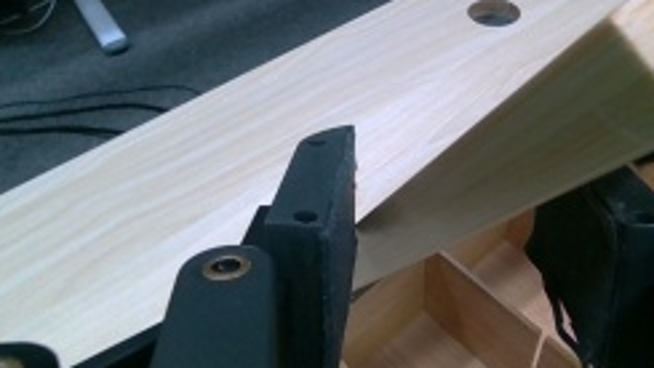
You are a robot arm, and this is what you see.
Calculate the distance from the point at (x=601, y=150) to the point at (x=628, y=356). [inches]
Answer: 1.5 inches.
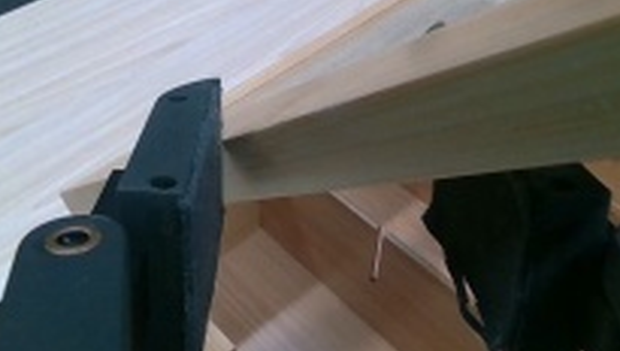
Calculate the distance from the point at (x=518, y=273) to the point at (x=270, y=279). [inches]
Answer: 9.3 inches.
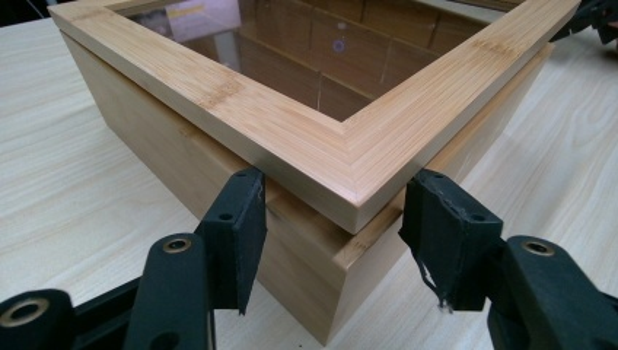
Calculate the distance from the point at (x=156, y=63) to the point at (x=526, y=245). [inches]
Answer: 5.3 inches.
